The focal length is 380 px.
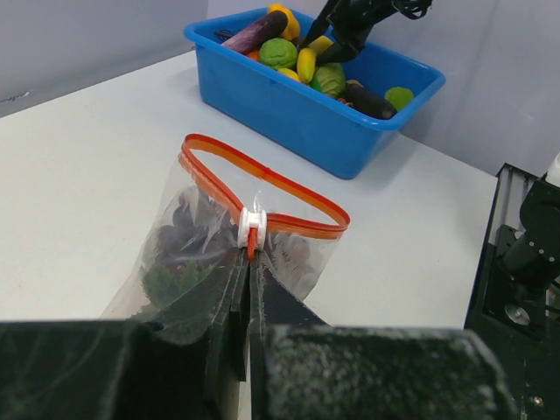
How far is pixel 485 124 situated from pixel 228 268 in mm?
753

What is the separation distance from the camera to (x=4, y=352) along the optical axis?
31mm

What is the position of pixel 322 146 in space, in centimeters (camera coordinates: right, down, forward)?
(6.4, -9.7, 58.8)

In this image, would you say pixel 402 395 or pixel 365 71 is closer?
pixel 402 395

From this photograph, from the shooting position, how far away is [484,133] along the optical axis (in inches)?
29.07

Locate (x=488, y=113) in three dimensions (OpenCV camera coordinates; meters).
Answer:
(0.385, -0.178, 0.716)

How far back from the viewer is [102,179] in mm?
506

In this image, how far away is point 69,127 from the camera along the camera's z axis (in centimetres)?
57.3

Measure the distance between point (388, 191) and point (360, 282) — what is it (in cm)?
20.5

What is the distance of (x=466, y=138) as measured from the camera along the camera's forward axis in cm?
75.8

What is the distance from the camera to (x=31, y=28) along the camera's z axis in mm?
575

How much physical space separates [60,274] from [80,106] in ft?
1.135

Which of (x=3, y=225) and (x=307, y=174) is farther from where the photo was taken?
(x=307, y=174)

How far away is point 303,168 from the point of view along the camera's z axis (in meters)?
0.617

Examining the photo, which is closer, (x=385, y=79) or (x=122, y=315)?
(x=122, y=315)

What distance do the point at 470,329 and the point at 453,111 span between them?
1.497 ft

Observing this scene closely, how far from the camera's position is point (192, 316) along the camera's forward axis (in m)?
0.081
